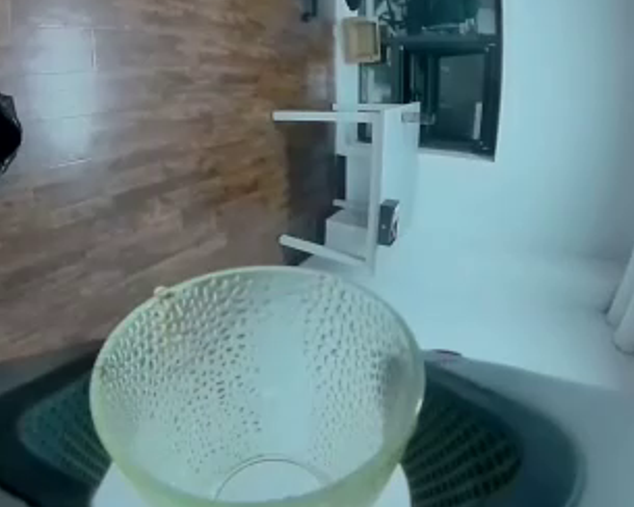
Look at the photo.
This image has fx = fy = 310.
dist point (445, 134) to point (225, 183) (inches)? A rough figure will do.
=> My estimate is 68 inches.
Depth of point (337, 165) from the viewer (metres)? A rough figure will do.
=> Roughly 2.45 metres.
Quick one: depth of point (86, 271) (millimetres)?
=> Depth: 916 millimetres.
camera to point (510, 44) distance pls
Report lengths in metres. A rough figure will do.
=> 1.61 metres, roughly.
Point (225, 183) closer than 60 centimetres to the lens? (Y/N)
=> N
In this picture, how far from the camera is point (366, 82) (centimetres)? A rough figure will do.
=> 238 centimetres.
